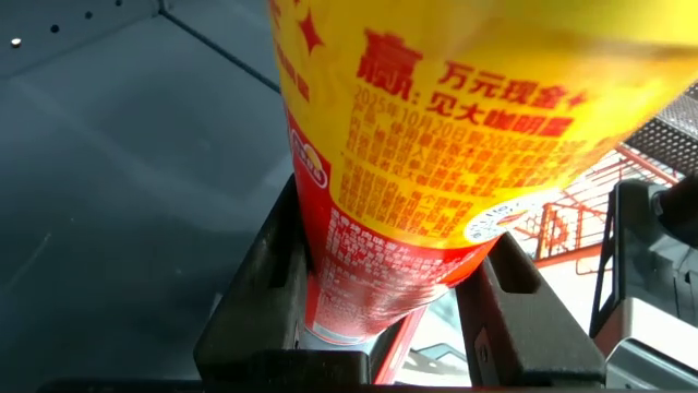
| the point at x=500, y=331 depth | 7.1 cm |
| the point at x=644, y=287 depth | 49.4 cm |
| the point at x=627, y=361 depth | 44.0 cm |
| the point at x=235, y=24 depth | 30.0 cm |
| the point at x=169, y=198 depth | 21.0 cm |
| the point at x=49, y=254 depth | 17.7 cm |
